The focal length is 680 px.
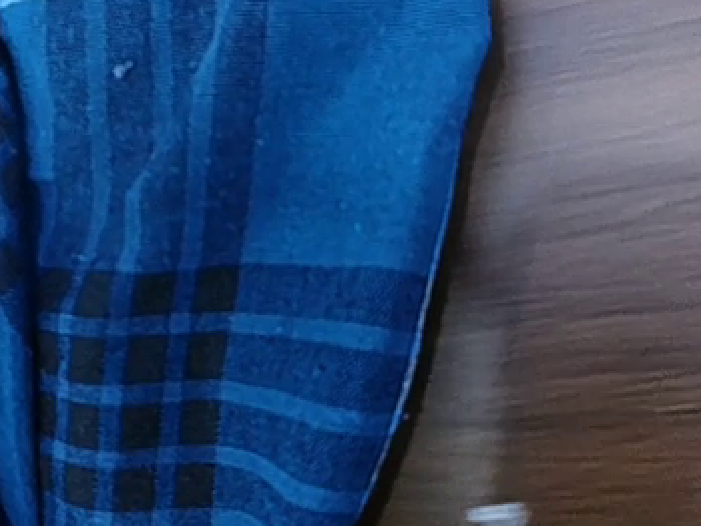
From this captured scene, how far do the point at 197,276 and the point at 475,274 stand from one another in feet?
0.130

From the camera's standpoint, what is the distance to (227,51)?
0.094 m

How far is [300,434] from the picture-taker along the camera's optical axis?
3.58 inches

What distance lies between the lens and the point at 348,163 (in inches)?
3.65

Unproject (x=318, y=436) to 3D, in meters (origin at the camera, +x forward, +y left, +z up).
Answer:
(0.090, 0.004, -0.023)

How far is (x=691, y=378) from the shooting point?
8.1cm

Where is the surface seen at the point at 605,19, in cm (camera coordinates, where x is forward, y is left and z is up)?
(9.2, -3.9, 3.6)

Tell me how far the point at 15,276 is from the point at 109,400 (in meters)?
0.031

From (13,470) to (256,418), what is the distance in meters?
0.051

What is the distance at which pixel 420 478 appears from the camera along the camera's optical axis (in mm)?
93

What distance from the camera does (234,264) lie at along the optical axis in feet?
0.317

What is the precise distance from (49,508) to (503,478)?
76 mm

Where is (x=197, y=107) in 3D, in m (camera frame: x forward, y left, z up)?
(0.096, 0.022, 0.023)

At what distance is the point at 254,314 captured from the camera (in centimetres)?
9.6

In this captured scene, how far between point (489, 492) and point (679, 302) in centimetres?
3.6

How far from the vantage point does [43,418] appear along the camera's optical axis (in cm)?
10.7

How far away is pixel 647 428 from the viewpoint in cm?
8.2

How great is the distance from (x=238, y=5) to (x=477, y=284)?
5.3 centimetres
